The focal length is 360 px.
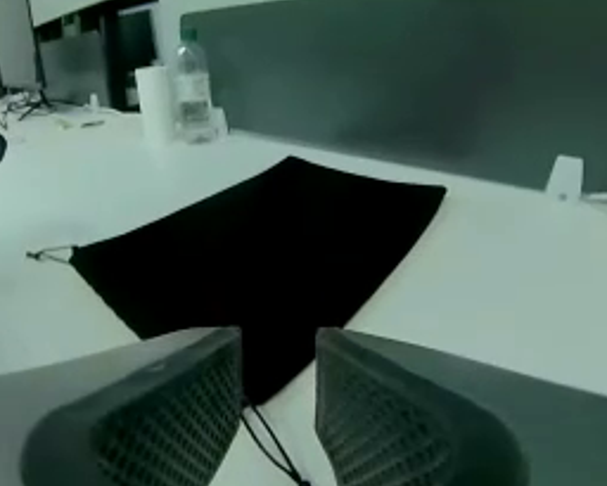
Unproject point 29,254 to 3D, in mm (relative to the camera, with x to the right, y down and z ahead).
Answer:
(-293, 26, 336)

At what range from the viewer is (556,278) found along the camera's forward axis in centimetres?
29.0

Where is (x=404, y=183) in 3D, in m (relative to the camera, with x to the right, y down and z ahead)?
(0.125, -0.070, 0.431)

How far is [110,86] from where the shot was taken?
907 mm

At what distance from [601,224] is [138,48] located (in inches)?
79.05

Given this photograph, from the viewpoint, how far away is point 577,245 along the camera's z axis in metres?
0.324

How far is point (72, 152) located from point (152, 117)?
190mm

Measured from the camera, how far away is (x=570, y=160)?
375mm

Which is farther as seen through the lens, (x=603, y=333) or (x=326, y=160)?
(x=326, y=160)

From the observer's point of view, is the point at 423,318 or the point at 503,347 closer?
the point at 503,347

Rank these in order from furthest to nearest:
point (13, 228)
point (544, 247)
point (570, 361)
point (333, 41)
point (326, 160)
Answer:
point (326, 160)
point (333, 41)
point (13, 228)
point (544, 247)
point (570, 361)

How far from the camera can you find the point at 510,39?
1.131 ft

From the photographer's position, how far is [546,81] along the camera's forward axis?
1.142 ft

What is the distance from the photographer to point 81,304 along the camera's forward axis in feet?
0.923

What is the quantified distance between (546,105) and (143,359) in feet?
1.534

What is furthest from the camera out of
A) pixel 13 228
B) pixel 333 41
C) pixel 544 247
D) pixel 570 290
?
pixel 333 41

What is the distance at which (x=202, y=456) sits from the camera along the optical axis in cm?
10.2

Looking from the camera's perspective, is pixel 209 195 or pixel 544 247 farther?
pixel 209 195

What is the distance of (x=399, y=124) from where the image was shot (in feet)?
1.581

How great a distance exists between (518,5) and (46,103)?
148.2 cm

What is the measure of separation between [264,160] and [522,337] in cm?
43.5

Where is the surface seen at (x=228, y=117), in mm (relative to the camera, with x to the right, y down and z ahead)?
(-149, -245, 669)

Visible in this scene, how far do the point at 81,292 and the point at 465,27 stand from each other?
1.662 ft
